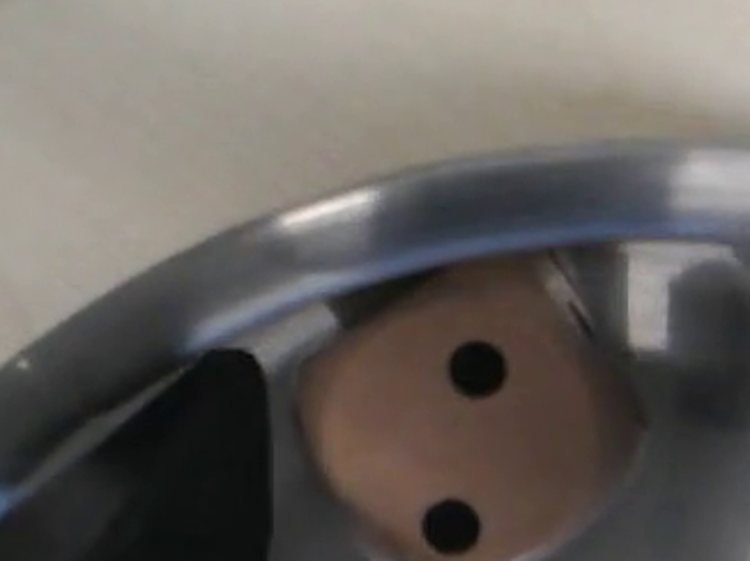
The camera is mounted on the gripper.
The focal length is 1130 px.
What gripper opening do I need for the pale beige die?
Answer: 29 millimeters
